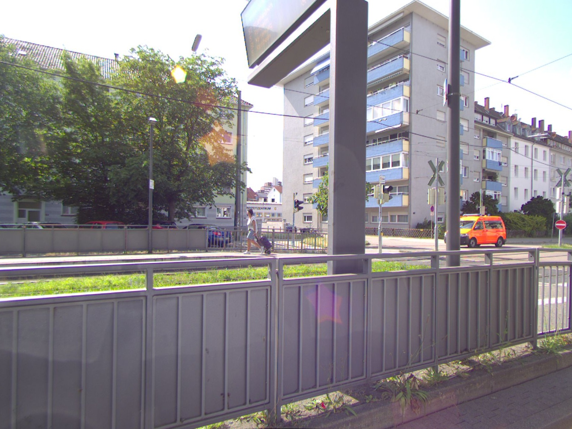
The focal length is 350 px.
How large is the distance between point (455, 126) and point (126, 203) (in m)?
25.5

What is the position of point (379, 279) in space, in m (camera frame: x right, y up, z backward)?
(2.26, -1.50, -8.47)

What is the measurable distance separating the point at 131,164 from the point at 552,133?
275 feet

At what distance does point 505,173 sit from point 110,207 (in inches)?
2034

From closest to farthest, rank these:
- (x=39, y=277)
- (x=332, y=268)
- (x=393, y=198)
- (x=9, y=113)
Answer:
1. (x=39, y=277)
2. (x=332, y=268)
3. (x=9, y=113)
4. (x=393, y=198)

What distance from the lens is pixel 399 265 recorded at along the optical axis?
11075mm

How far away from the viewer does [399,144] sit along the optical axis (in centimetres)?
3579

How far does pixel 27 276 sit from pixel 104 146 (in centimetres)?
1374

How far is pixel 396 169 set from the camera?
3611 cm

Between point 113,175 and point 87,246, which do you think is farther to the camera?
point 113,175

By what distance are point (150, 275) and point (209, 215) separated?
31.3 meters

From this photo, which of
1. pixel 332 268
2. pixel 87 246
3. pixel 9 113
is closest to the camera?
pixel 332 268

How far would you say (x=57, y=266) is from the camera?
30.0 feet

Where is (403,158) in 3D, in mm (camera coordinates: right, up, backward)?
(12238, 5616, -36617)

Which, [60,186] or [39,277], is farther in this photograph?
[60,186]

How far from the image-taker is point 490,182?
47217 millimetres

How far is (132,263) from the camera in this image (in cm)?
1002

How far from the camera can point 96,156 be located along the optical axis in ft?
66.1

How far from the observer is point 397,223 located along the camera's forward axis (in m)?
37.5

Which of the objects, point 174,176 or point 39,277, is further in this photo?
point 174,176

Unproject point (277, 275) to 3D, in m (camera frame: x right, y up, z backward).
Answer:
(-0.21, -1.52, -9.20)

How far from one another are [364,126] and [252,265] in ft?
27.4

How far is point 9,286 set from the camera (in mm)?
7251
